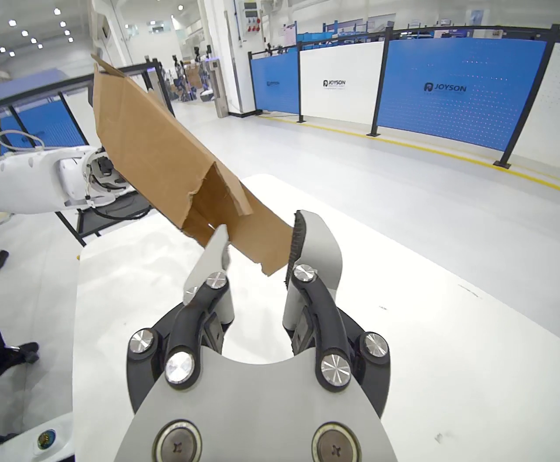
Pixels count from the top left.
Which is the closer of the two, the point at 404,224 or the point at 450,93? point at 404,224
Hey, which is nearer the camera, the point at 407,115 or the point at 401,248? point at 401,248
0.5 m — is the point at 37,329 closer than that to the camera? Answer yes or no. No.
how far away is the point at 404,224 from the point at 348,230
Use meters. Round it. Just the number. 1.3
